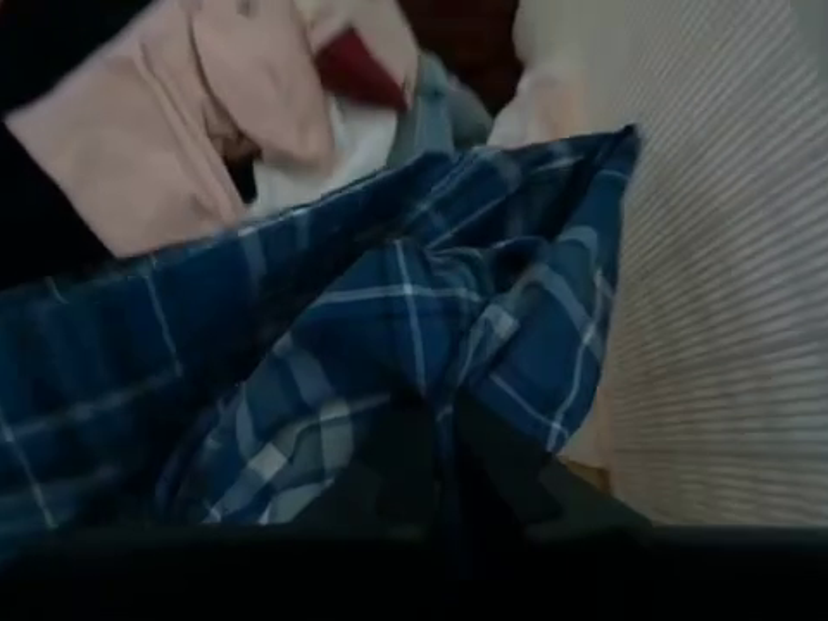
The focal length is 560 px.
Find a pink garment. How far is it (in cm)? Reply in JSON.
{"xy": [197, 83], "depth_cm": 22.7}
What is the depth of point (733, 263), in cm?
17.3
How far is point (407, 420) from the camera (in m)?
0.088
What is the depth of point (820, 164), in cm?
13.6
